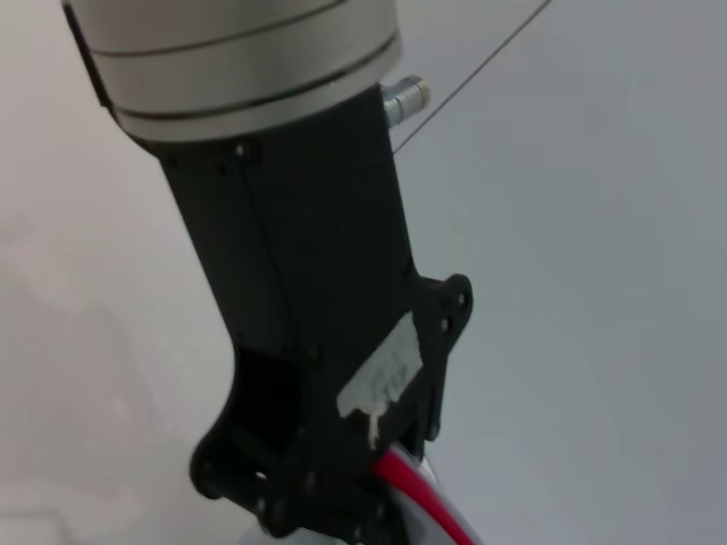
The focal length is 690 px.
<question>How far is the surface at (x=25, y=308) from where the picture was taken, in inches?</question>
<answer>8.2 inches</answer>
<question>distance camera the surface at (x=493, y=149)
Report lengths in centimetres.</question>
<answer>37.4 centimetres</answer>
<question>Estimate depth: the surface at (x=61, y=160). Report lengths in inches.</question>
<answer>9.0 inches</answer>
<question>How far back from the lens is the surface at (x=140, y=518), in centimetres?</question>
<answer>21.4 centimetres</answer>
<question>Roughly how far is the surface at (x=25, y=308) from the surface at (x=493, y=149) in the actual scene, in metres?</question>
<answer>0.251 metres</answer>
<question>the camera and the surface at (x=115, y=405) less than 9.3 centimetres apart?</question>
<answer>no</answer>
